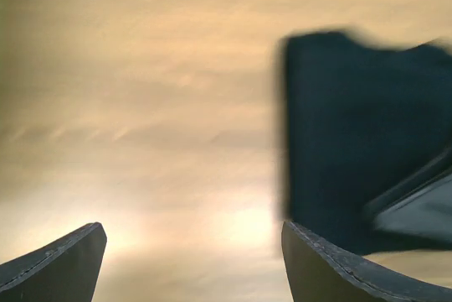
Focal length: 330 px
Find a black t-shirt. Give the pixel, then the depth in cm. (354, 130), 36.6 cm
